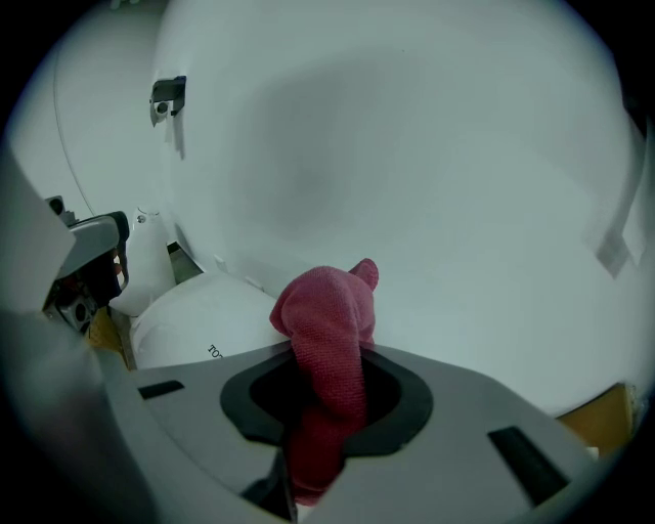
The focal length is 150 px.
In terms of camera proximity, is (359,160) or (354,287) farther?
(359,160)

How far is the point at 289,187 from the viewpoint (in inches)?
9.20

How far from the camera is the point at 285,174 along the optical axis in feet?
0.736

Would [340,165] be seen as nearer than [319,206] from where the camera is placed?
Yes

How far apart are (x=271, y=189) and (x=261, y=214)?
6.8 centimetres

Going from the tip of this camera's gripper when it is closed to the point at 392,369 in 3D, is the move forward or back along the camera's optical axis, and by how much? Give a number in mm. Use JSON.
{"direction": "back", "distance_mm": 47}

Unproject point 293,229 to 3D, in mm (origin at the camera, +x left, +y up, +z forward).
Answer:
(67, 62, 277)

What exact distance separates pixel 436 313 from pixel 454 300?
3.9cm

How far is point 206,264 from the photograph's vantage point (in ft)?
2.543

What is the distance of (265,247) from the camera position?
1.162 feet

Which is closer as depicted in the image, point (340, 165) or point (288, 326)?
point (288, 326)

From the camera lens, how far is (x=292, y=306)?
94 mm

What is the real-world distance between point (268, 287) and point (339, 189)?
366mm

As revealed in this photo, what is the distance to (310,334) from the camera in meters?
0.079

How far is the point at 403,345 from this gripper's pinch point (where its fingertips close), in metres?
0.255

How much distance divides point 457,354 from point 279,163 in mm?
461

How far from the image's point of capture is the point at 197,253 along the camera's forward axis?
2.674 ft

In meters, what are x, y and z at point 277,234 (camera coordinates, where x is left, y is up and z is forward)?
(0.107, 0.059, 0.307)

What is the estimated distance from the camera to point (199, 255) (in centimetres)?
79.8

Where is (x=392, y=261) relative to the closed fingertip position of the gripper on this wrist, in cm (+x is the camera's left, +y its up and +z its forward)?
(-9.5, 5.6, 10.0)

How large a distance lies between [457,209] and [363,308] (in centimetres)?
14.9

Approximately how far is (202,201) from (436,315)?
73.1 centimetres

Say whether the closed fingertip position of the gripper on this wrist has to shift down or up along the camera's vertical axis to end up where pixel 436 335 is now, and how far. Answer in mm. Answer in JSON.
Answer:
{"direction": "down", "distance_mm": 72}

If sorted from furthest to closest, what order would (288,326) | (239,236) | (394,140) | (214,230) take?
(214,230) → (239,236) → (394,140) → (288,326)

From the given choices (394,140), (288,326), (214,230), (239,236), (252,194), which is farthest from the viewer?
(214,230)

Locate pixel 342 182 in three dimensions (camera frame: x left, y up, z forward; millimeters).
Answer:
(-16, 105, 188)

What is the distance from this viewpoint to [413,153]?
5.12 inches
